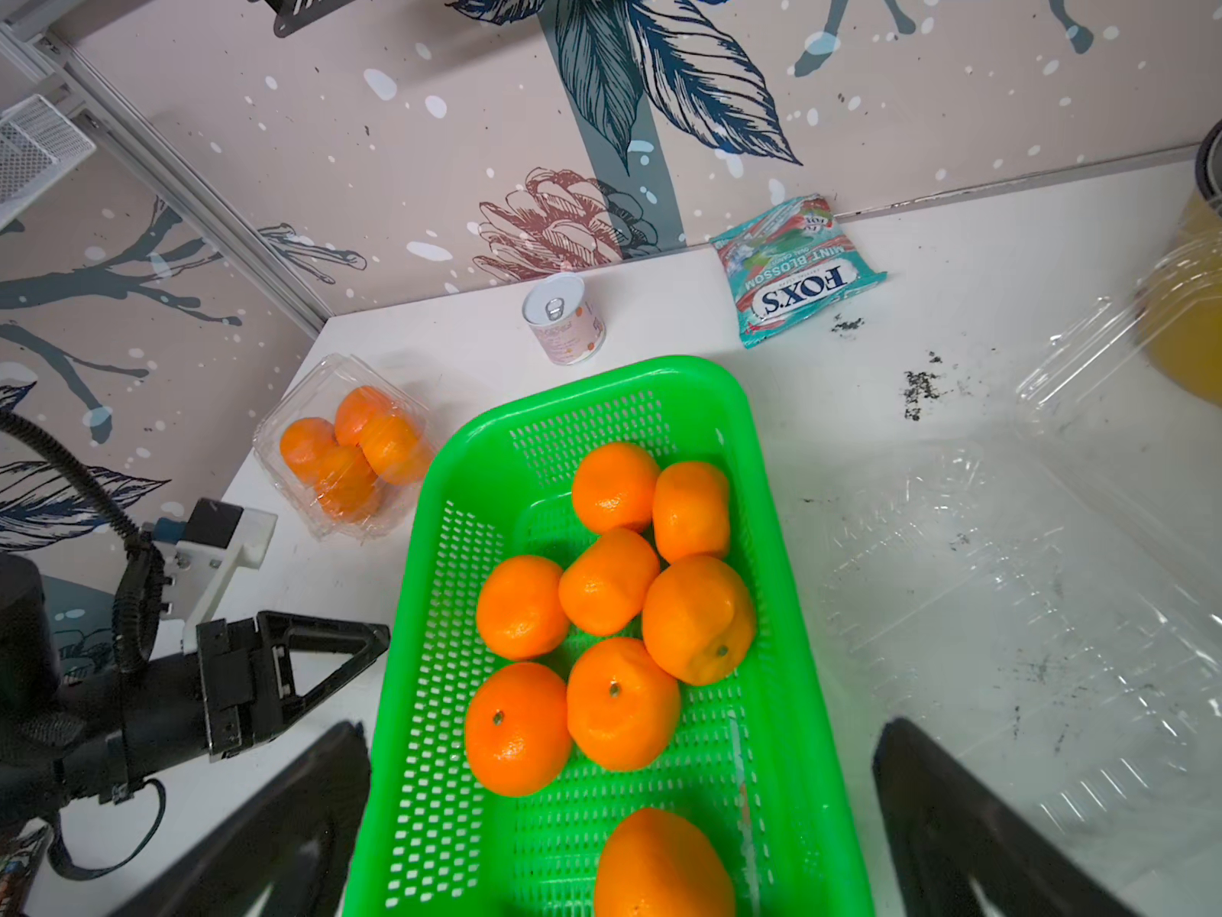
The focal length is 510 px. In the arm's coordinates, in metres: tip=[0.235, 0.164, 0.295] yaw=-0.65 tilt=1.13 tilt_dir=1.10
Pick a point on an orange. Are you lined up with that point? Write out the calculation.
Orange: at (520, 743)
Spot straight below the gripper: (782, 821)
Error right in the picture ≈ -0.139 m
Error up in the picture ≈ 0.035 m
Picture right, in the arm's axes = (cos(yaw), sin(yaw)) = (cos(-0.65), sin(-0.65)) = (0.796, -0.605)
Picture up, in the arm's axes = (-sin(yaw), cos(yaw)) = (0.605, 0.796)
Move = error right * picture right + error up * picture up = -0.139 * (0.796, -0.605) + 0.035 * (0.605, 0.796) = (-0.089, 0.112) m
New position = tip + move = (0.235, 0.164) + (-0.089, 0.112) = (0.146, 0.276) m
Distance to move = sqrt((-0.089)^2 + 0.112^2) = 0.143 m
Lined up (within 0.02 m)? 0.143 >= 0.02, so no
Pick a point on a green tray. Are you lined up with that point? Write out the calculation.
Green tray: at (454, 851)
Spot straight below the gripper: (782, 821)
Error right in the picture ≈ -0.190 m
Error up in the picture ≈ -0.014 m
Picture right, in the arm's axes = (cos(yaw), sin(yaw)) = (cos(-0.65), sin(-0.65)) = (0.796, -0.605)
Picture up, in the arm's axes = (-sin(yaw), cos(yaw)) = (0.605, 0.796)
Move = error right * picture right + error up * picture up = -0.190 * (0.796, -0.605) + (-0.014) * (0.605, 0.796) = (-0.160, 0.104) m
New position = tip + move = (0.235, 0.164) + (-0.160, 0.104) = (0.075, 0.268) m
Distance to move = sqrt((-0.160)^2 + 0.104^2) = 0.191 m
Lined up (within 0.02 m)? 0.191 >= 0.02, so no
